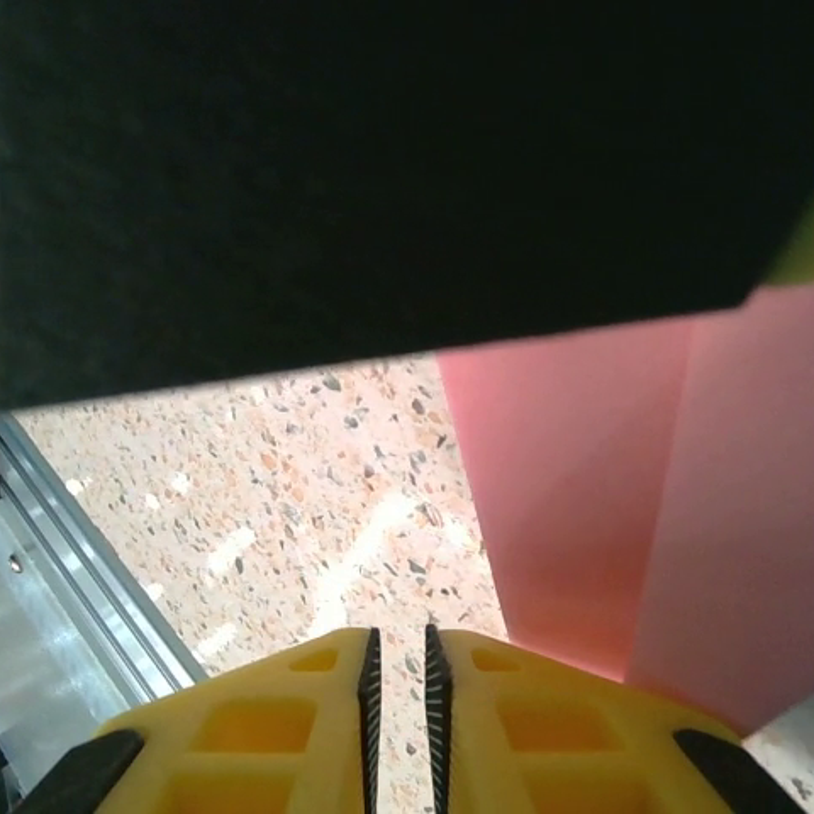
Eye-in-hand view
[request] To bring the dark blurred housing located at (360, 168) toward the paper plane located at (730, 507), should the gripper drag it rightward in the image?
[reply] yes
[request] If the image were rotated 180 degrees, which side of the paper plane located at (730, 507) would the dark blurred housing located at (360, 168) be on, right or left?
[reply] right
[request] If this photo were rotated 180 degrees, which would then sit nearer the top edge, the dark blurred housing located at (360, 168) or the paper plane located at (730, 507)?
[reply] the paper plane
